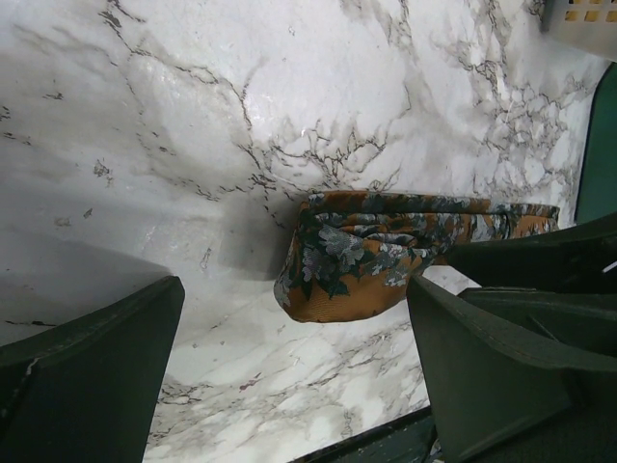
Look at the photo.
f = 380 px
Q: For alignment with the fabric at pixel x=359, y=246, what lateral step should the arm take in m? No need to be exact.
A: Right: 0.03 m.
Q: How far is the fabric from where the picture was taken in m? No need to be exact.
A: Approximately 0.15 m.
